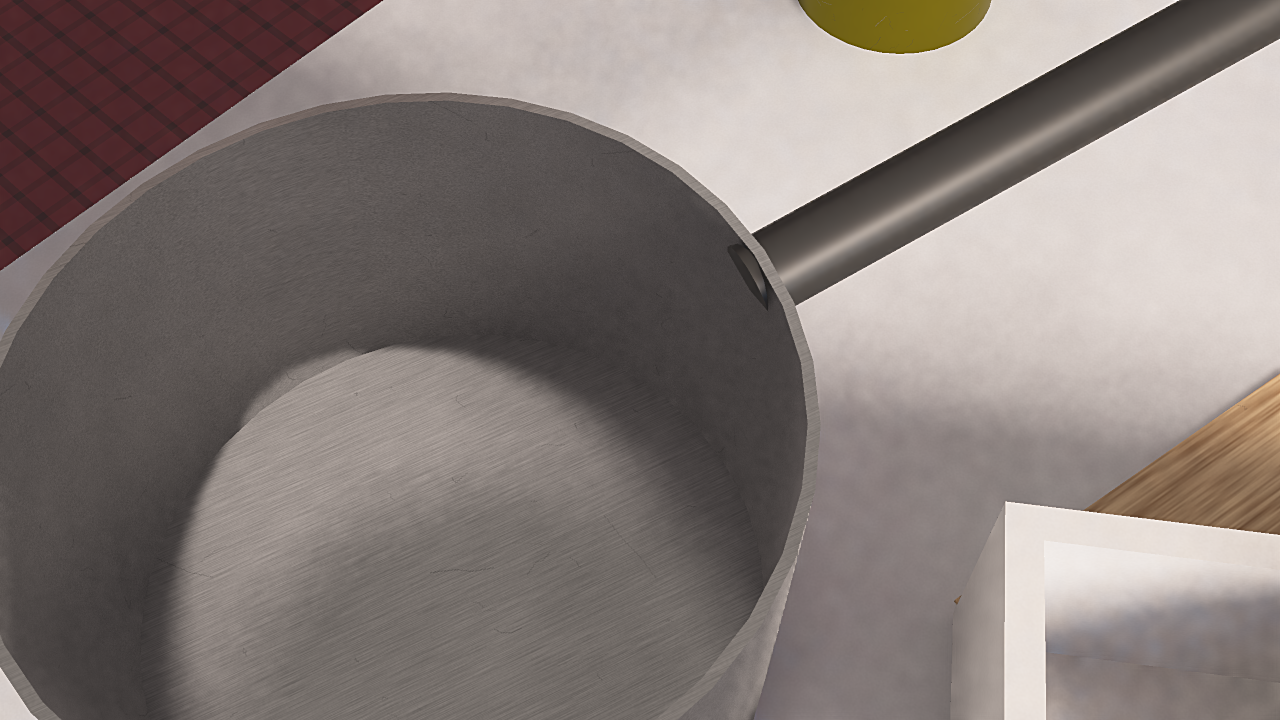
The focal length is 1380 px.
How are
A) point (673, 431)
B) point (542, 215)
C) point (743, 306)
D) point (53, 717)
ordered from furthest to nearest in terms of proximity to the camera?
point (673, 431), point (542, 215), point (743, 306), point (53, 717)

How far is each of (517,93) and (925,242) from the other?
0.166 meters

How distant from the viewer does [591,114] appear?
1.725 feet

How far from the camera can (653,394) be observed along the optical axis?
1.488 ft

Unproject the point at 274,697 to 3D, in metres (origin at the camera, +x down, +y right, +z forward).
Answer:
(0.098, -0.106, 0.400)

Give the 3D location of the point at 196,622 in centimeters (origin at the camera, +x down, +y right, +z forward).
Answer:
(7.9, -13.3, 41.3)

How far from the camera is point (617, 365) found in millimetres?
458

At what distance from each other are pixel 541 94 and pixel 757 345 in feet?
0.669

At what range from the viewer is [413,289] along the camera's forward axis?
1.456ft

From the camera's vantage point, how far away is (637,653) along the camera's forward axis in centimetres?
40.6

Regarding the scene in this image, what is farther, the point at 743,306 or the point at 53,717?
the point at 743,306

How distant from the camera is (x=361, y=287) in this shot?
0.436 meters

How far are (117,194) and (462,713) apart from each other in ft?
0.797

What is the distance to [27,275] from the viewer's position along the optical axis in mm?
489

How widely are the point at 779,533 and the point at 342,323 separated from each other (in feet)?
0.536

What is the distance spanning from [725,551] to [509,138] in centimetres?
14.2

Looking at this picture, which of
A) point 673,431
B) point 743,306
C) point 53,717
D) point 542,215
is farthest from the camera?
point 673,431

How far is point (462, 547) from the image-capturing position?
42.5 cm

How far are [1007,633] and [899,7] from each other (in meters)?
0.275

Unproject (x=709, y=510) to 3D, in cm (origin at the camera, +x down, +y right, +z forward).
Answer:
(4.7, 2.2, 43.1)

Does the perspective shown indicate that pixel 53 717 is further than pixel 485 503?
No

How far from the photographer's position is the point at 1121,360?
1.519 feet

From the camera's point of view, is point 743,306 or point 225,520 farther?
point 225,520
